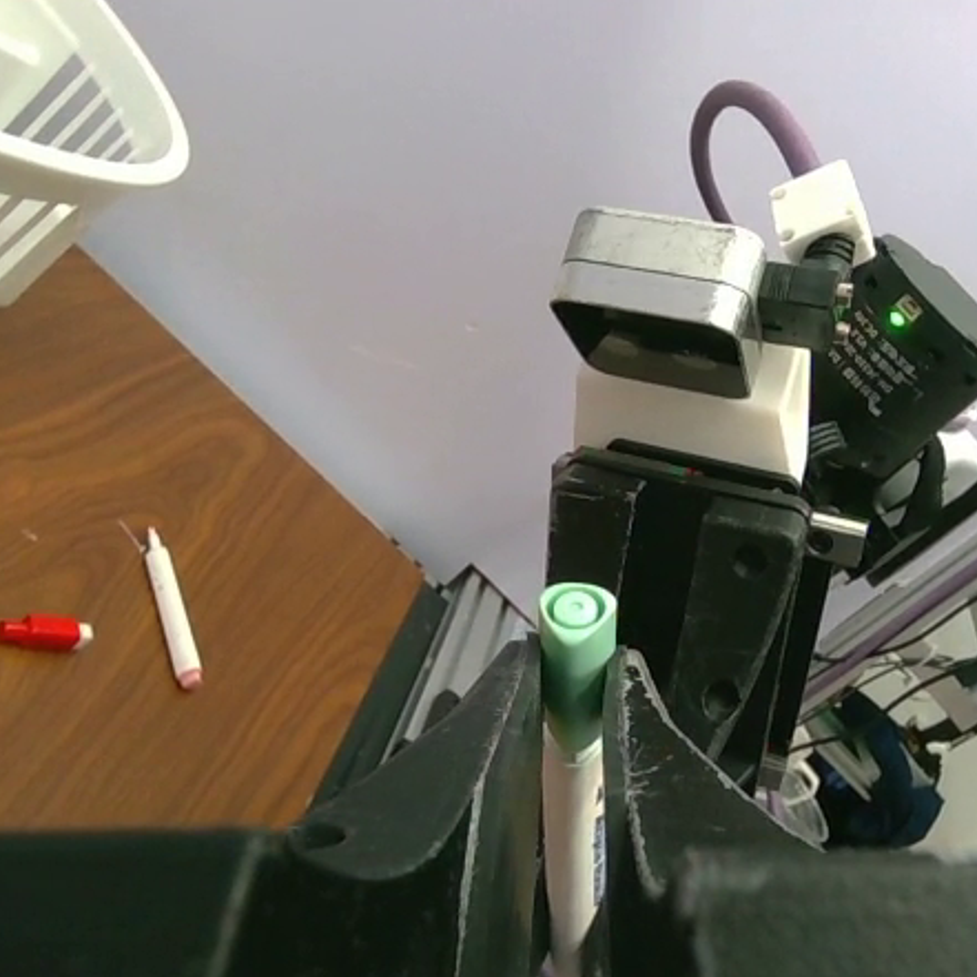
Operator: Would a small move of the gripper to the camera's left take it farther from the white pen seen at (156,559)?
Robot: no
Operator: Suppose the picture is spun 180°: on which side of the white pen seen at (156,559) does the green cap seen at (574,614) land, right or left?
Robot: left
Operator: Moving at the same steady speed straight from the camera, which could the gripper reach first, the green cap seen at (574,614) or the white pen seen at (156,559)?
Robot: the green cap
Operator: Which one, the red cap seen at (38,632) or the green cap seen at (574,614), is not the leftmost of the two?
Robot: the green cap
Operator: Which of the green cap seen at (574,614) or the white pen seen at (156,559) could the wrist camera touch with a shorter straight move?
Robot: the green cap
